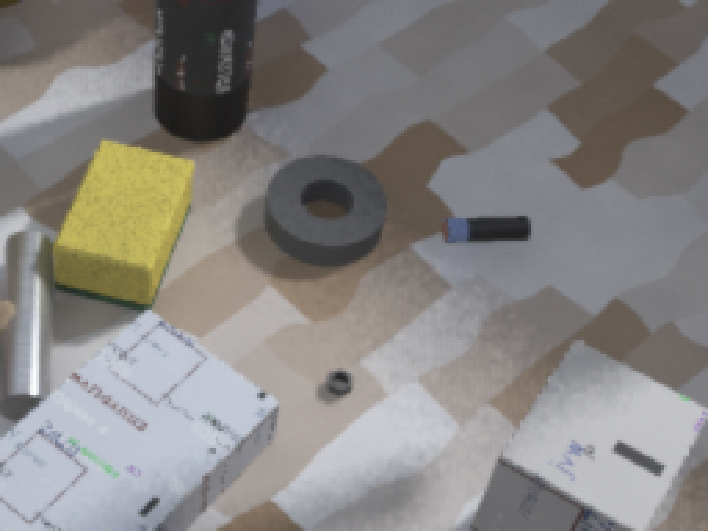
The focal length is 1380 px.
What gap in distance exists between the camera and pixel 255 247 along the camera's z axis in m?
0.809

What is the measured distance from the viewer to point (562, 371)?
0.625 metres

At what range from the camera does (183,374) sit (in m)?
0.700

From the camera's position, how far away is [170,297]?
77.7 centimetres

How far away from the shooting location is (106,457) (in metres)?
0.663

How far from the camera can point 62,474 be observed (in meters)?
0.654
